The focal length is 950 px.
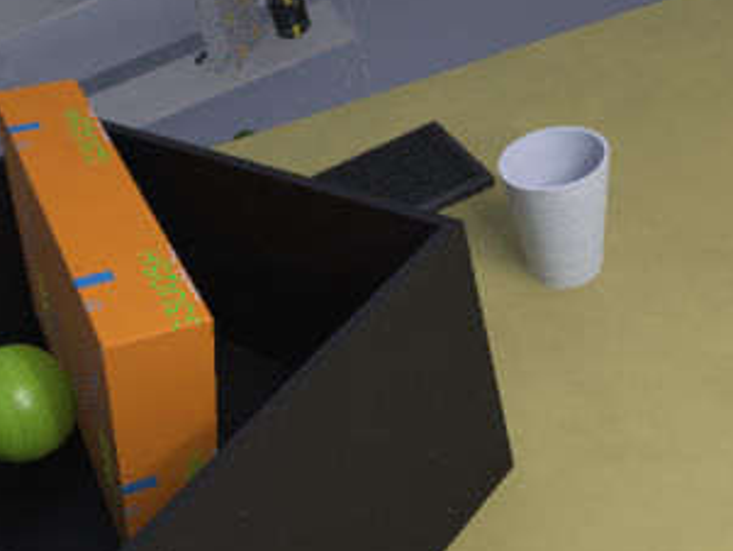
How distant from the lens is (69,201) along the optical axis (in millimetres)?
535

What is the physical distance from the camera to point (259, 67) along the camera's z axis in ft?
7.01

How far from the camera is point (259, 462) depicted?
461mm

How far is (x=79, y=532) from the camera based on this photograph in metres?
0.71

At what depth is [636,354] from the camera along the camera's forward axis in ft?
2.39

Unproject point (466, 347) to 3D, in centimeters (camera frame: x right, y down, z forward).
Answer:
(6.0, 4.3, 58.0)

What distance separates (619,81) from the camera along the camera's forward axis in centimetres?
101.2

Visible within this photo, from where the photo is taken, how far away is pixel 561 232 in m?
0.76

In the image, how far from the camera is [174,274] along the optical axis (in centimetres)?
49.1

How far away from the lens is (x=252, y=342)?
81.6 cm
